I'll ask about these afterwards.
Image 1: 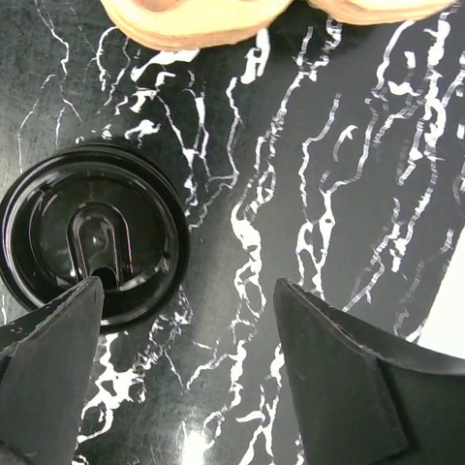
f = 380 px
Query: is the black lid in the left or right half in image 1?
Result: Left
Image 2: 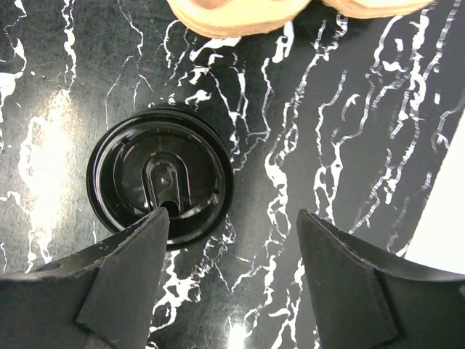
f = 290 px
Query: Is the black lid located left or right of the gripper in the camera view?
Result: Left
